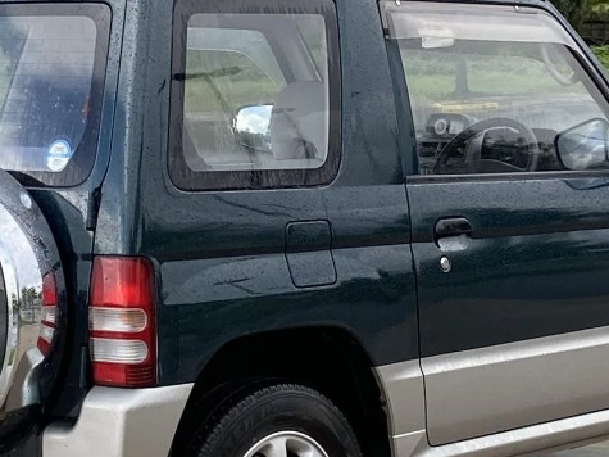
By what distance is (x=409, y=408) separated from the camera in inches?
200

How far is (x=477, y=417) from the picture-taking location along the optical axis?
530 centimetres

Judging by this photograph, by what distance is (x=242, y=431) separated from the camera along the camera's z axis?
4.57 meters

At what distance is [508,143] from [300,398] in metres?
1.30

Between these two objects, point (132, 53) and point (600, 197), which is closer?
point (132, 53)

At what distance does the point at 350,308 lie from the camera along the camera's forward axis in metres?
4.83

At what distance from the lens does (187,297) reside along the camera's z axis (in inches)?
175

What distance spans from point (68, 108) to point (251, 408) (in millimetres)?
952

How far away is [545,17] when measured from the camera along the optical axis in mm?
5890

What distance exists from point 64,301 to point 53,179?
34 cm

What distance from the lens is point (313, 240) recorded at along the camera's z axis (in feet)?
15.7

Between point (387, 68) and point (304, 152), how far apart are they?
45 cm

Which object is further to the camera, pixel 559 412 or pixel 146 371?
pixel 559 412

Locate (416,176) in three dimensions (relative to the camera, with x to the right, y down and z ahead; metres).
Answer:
(0.34, -0.16, 5.15)

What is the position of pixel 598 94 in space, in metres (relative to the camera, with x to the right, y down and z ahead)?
(1.02, -0.46, 5.92)

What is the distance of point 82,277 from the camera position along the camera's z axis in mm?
4423

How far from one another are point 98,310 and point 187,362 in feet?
0.89

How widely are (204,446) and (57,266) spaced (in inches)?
24.3

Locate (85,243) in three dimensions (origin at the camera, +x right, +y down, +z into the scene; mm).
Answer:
(-570, 38, 4427)

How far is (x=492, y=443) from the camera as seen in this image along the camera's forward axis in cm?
536
